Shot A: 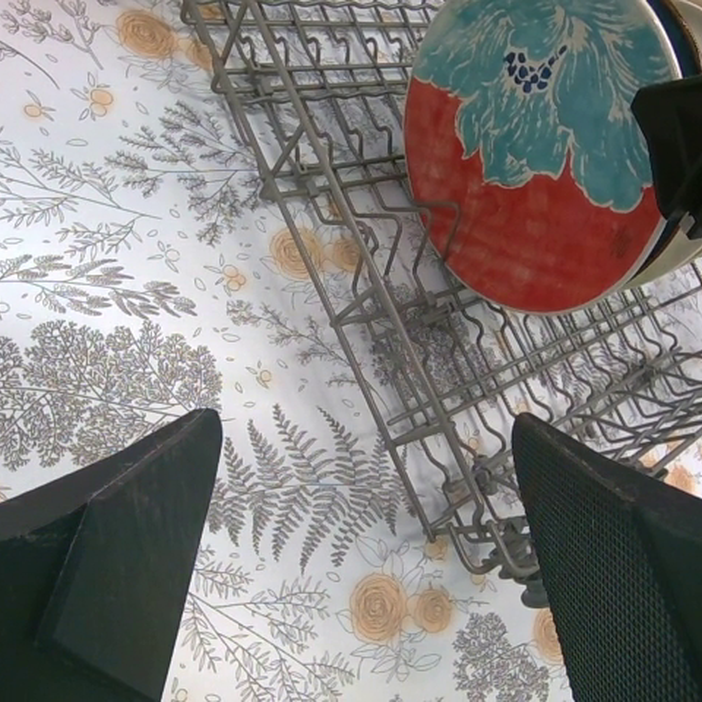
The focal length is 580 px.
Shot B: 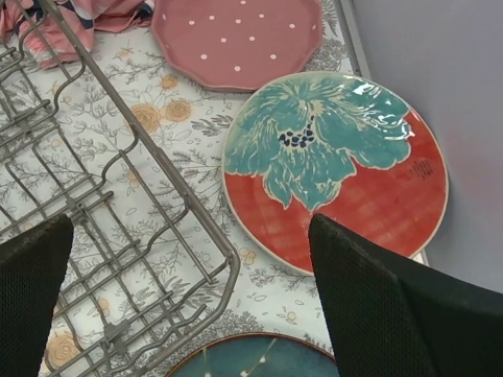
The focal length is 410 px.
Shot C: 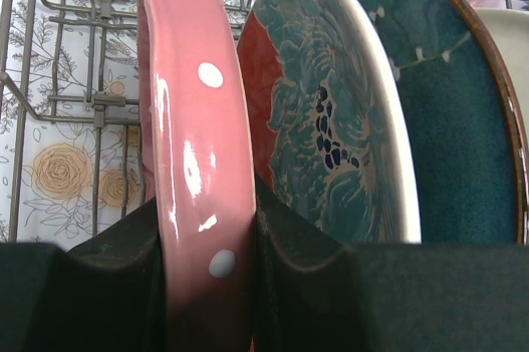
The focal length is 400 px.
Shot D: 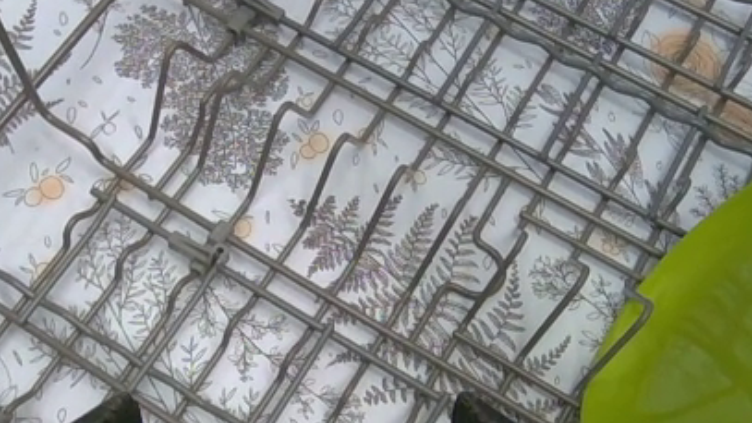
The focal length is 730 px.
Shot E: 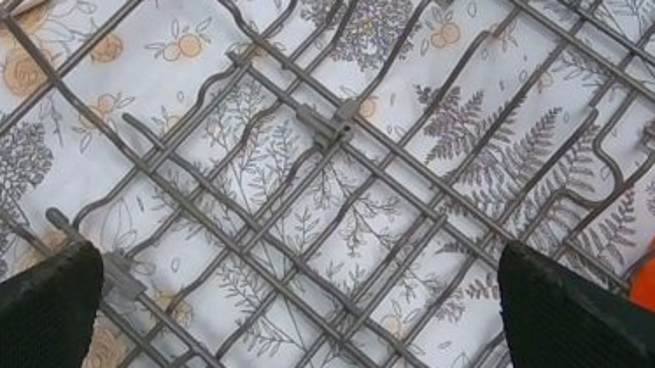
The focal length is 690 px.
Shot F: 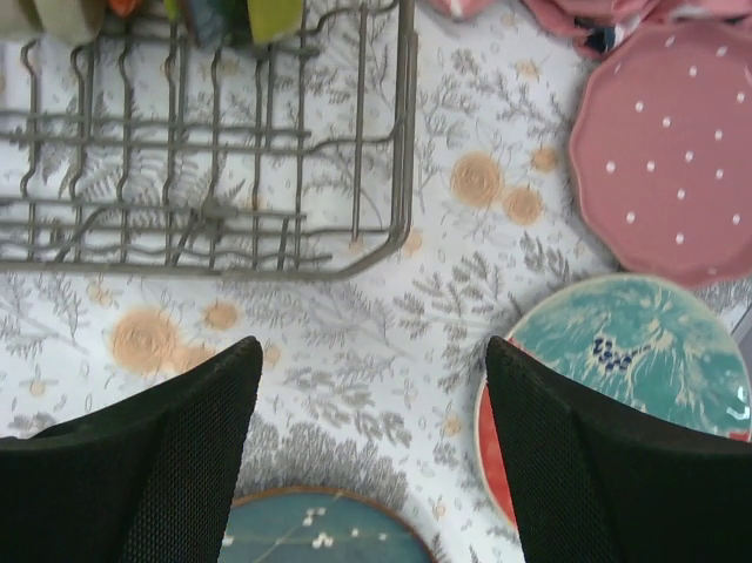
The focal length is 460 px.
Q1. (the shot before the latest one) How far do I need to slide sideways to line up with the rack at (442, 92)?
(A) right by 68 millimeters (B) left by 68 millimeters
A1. (A) right by 68 millimeters

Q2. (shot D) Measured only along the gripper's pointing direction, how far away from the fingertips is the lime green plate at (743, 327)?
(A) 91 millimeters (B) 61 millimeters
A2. (A) 91 millimeters

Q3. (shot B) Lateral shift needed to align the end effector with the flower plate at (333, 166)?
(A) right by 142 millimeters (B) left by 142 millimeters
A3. (A) right by 142 millimeters

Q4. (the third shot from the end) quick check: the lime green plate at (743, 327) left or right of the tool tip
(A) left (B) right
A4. (B) right

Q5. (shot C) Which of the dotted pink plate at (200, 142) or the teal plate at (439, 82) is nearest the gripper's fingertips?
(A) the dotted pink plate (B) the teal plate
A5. (A) the dotted pink plate

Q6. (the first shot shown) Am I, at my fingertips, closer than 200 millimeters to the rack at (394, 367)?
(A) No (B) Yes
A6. (A) No

